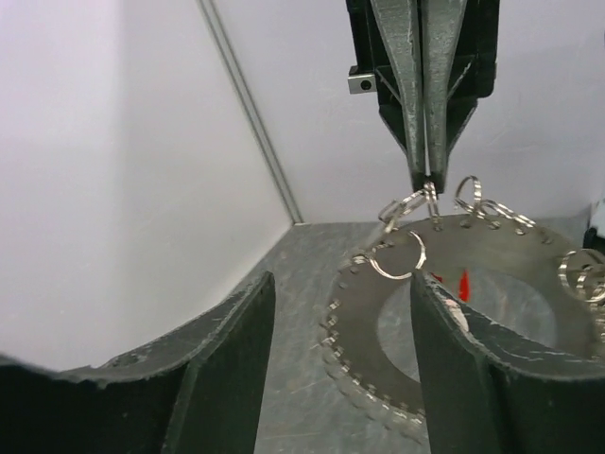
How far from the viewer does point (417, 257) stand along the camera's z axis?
0.167m

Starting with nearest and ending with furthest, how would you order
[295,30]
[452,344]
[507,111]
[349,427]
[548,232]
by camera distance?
[452,344], [548,232], [349,427], [507,111], [295,30]

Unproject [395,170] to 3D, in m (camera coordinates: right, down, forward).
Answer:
(0.218, -0.131, 0.933)

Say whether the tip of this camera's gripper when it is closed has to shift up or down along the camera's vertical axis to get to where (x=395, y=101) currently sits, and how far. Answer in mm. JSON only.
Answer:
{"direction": "up", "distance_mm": 82}

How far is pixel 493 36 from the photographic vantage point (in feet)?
0.618

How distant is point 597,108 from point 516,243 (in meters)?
0.688

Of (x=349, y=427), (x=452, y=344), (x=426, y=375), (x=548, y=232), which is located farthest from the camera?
(x=349, y=427)

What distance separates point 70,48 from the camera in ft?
2.394

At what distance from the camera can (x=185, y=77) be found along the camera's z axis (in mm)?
909

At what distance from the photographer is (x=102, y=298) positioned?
762mm

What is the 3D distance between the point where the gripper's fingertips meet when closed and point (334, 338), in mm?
48

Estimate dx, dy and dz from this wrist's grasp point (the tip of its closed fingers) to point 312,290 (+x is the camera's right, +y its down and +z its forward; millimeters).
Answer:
(8, 112, 694)

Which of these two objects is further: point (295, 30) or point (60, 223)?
point (295, 30)

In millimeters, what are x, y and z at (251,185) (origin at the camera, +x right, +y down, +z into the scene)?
(-125, -104, 1060)

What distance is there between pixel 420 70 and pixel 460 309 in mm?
102

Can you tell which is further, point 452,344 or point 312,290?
point 312,290

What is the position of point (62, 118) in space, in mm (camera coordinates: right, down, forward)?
(-394, -179, 720)

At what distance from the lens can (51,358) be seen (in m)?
0.696

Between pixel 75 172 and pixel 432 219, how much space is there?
2.368 ft

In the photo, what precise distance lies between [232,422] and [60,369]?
73.8 centimetres

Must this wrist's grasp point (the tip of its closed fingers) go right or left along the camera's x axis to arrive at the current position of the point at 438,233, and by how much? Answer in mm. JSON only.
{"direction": "right", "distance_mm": 41}

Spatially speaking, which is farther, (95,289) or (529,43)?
(95,289)

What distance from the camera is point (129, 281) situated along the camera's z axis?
0.803 m

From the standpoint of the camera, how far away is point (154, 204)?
2.778 ft

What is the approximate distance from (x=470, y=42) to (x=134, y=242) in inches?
29.45

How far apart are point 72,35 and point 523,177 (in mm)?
865

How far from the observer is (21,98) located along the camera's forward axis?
67.4 centimetres
